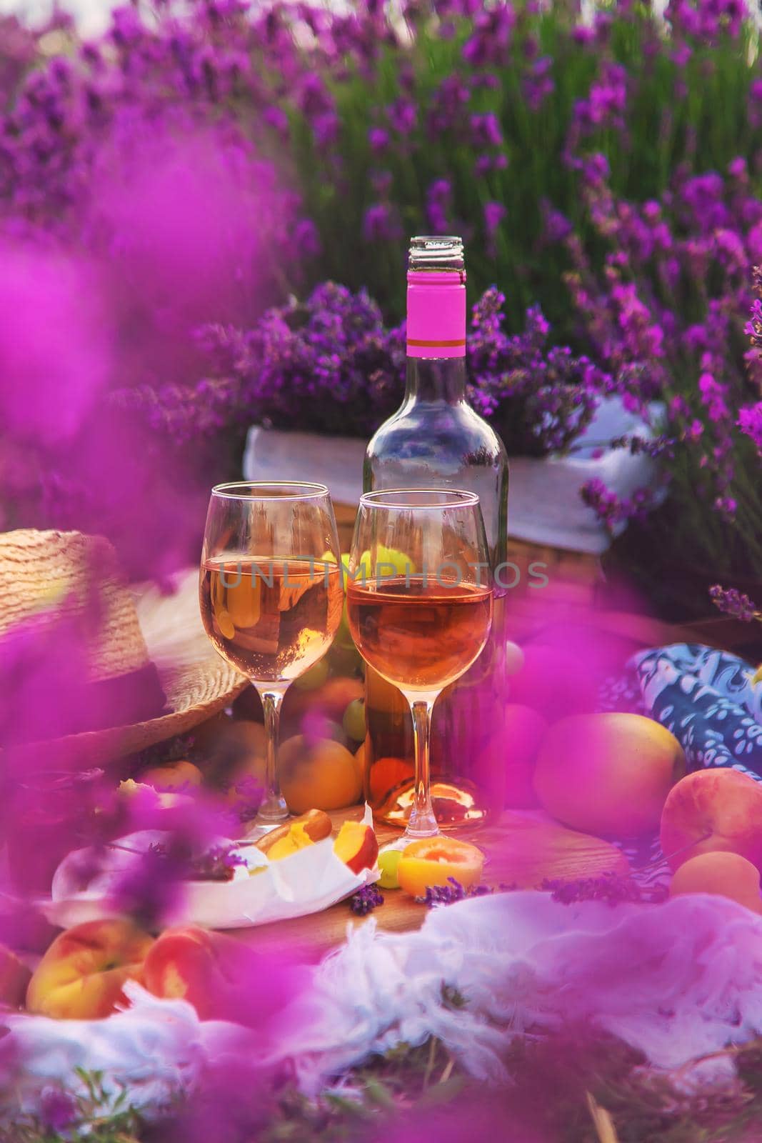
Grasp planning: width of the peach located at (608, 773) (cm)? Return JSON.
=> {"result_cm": 7.7}
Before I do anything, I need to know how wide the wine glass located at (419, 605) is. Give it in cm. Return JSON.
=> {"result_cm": 6.9}
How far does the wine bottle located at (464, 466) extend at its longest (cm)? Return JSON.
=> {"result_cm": 30.8}
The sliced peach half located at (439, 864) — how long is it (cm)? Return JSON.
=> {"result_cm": 4.1}
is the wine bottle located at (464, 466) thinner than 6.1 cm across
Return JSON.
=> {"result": false}
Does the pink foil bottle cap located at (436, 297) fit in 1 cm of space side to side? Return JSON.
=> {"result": false}
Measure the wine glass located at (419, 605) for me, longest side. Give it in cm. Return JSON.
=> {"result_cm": 16.5}
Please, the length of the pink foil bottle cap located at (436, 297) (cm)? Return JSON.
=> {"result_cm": 6.1}
